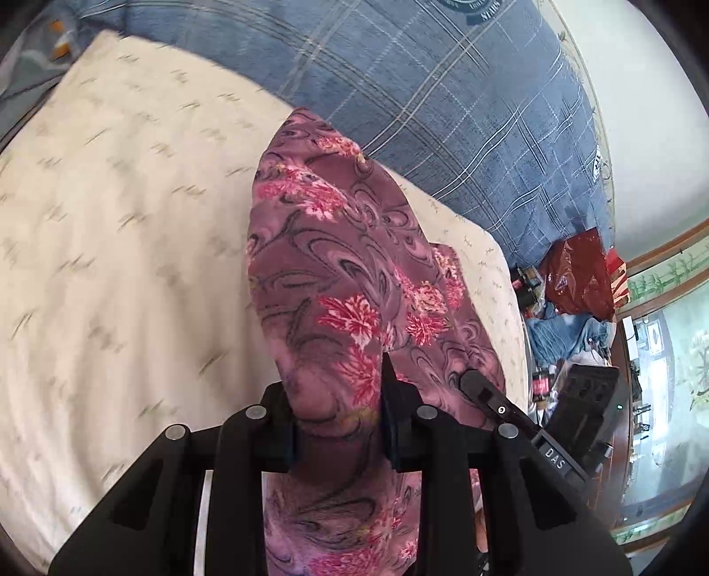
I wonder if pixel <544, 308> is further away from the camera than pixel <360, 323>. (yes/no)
yes
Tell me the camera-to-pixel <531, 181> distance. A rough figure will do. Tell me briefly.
Measured from the camera, pixel <531, 181> is 40 cm away.
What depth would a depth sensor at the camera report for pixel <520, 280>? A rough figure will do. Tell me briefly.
Pixel <520, 280> is at a depth of 62 cm.
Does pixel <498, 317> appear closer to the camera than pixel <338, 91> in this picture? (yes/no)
no
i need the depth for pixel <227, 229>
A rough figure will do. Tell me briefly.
Measured from the camera, pixel <227, 229> is 18 cm away.
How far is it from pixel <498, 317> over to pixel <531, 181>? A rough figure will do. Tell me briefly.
Pixel <531, 181> lies at a distance from pixel <498, 317> of about 27 cm.
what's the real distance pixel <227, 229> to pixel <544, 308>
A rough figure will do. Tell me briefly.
Taking depth into account, pixel <227, 229> and pixel <544, 308> are 75 cm apart.
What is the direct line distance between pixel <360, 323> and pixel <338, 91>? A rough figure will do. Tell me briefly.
Pixel <360, 323> and pixel <338, 91> are 30 cm apart.
